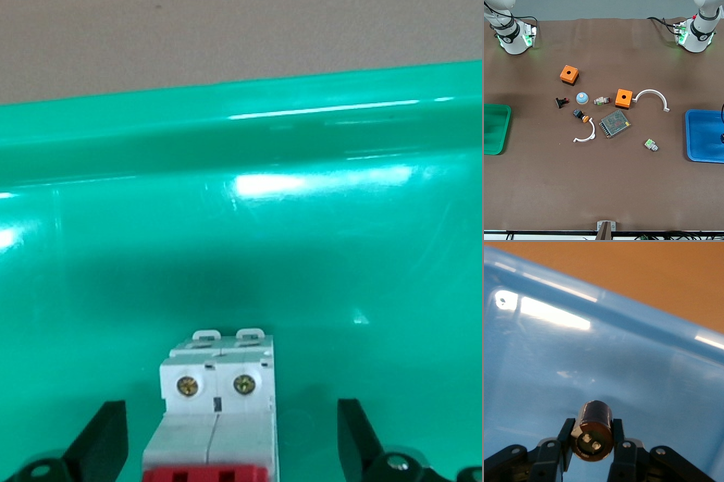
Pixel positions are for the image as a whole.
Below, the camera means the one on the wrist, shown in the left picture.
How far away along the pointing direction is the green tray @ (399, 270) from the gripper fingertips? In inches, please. About 0.4 inches along the axis.
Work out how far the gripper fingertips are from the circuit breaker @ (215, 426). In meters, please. The circuit breaker @ (215, 426) is 0.039 meters away.
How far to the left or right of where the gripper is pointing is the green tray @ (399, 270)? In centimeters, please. Estimate: 6.7 centimeters right.
